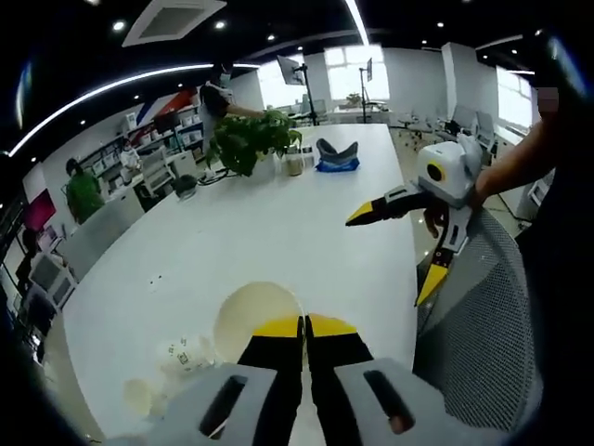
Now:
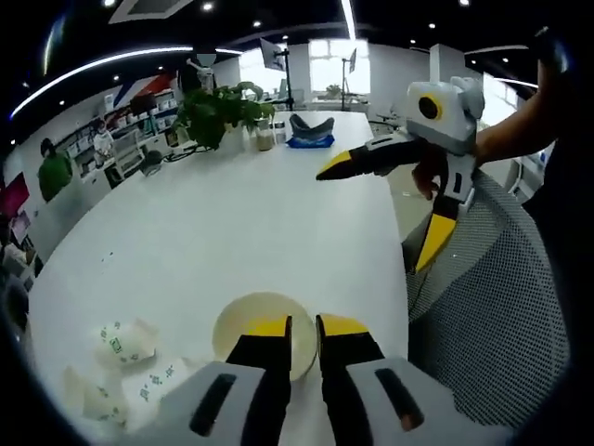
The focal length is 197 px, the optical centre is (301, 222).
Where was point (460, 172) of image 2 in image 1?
[458, 224]
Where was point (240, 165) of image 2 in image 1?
[274, 192]
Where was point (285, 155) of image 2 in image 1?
[314, 179]
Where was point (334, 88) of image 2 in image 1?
[354, 97]
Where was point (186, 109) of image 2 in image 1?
[217, 138]
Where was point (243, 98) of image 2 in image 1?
[271, 125]
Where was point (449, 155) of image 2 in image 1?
[451, 208]
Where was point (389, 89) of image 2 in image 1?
[407, 93]
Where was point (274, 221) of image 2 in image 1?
[309, 249]
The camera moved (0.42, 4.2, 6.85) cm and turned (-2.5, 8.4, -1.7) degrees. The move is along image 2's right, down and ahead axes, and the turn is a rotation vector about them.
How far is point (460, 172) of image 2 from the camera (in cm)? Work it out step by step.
Same point in image 1: (458, 224)
Lens distortion: too large to triangulate
Estimated depth ≈ 13.5 cm
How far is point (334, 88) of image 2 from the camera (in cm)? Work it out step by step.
Same point in image 1: (354, 97)
Lens distortion: too large to triangulate
Estimated depth ≈ 341.8 cm
